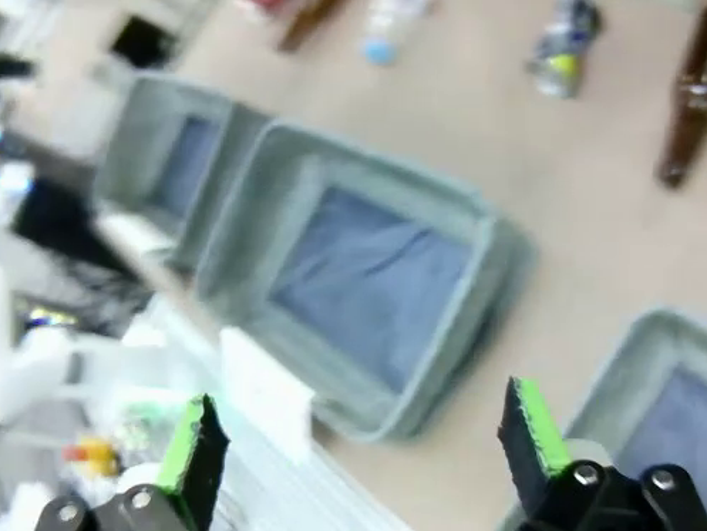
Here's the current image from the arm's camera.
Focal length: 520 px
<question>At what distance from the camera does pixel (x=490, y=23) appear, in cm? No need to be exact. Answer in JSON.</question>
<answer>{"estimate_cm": 54}</answer>
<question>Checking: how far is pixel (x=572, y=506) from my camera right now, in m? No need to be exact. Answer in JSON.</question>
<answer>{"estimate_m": 0.09}</answer>
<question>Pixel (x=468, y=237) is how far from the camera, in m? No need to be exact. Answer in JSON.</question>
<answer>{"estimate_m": 0.47}</answer>
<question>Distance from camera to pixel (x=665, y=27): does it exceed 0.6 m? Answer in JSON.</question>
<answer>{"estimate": false}</answer>
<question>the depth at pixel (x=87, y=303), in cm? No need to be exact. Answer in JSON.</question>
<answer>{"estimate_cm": 222}</answer>
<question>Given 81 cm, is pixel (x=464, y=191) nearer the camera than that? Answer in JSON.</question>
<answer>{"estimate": true}</answer>
